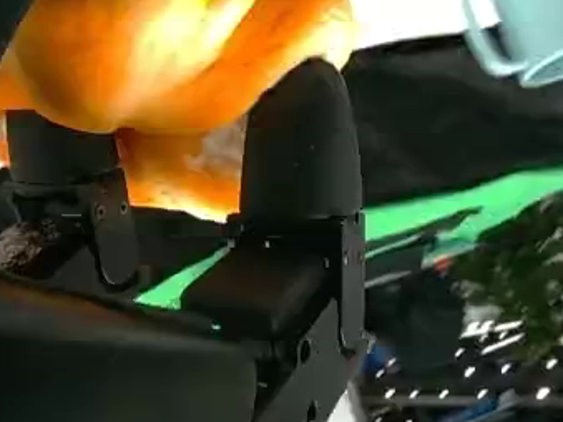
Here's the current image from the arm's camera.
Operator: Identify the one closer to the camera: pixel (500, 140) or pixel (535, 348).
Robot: Pixel (500, 140), it seems.
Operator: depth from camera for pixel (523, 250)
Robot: Somewhere near 3.86 meters.
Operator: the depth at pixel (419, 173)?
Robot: Maybe 0.86 meters.
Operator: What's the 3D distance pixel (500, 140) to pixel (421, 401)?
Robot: About 5.46 meters, straight-line.
